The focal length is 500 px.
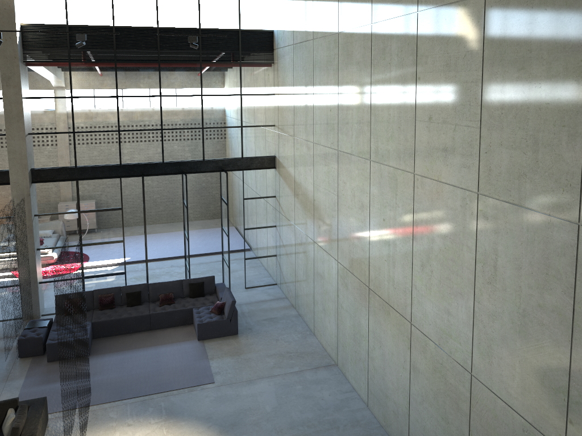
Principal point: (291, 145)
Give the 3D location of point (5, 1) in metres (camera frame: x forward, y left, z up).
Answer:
(11.36, 6.51, 3.28)

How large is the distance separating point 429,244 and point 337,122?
3569 mm

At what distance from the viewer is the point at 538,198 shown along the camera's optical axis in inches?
197

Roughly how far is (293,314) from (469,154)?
8281mm

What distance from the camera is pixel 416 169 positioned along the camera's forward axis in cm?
716

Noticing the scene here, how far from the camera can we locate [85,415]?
8.42 meters

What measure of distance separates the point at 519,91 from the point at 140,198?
1825 centimetres

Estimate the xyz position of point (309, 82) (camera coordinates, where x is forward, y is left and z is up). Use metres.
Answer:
(11.28, -0.42, 1.43)

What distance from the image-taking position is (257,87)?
13922mm

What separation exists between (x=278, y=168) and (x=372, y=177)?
5.83 m

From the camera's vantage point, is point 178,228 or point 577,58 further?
point 178,228

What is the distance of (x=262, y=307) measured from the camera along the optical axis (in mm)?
13233

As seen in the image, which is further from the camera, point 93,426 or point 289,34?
point 289,34

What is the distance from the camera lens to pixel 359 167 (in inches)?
353

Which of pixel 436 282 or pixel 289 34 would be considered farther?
pixel 289 34

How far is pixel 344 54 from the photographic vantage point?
939cm

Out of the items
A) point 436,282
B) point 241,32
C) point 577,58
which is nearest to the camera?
point 577,58

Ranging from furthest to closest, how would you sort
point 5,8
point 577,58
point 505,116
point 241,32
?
point 241,32
point 5,8
point 505,116
point 577,58

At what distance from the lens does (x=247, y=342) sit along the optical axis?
11.5 m

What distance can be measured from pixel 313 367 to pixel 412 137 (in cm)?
586

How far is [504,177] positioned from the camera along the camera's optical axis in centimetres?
545

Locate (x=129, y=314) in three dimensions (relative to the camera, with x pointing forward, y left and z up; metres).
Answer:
(11.97, 3.88, -4.06)

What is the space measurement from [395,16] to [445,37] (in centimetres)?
135
